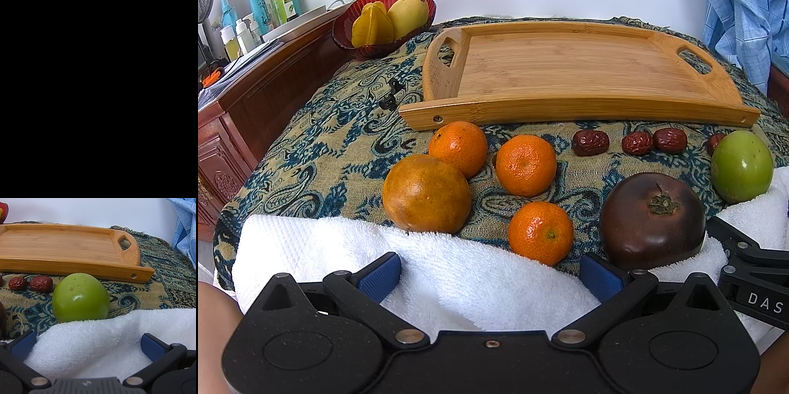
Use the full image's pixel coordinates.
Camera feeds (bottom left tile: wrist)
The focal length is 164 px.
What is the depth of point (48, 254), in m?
0.281
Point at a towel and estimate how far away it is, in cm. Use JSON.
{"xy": [144, 329], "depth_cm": 14.0}
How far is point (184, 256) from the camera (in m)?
0.440
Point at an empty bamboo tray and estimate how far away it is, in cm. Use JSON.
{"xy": [46, 245], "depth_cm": 31.4}
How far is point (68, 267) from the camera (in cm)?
22.5
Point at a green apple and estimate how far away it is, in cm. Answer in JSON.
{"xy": [81, 298], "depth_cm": 13.9}
